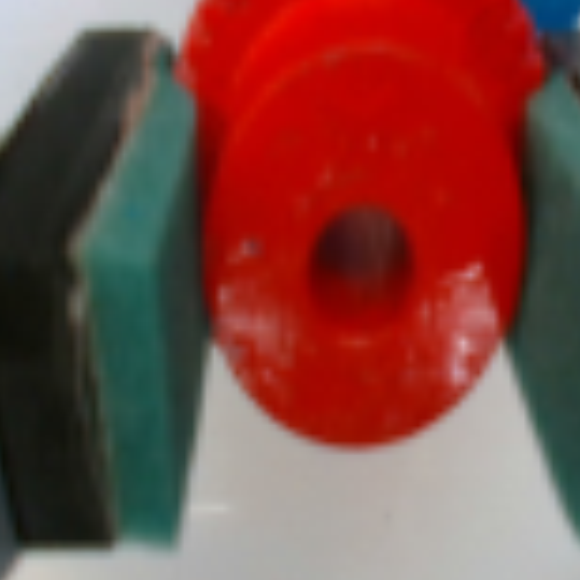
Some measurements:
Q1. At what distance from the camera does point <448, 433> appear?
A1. 287 millimeters

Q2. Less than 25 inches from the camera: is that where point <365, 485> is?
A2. yes

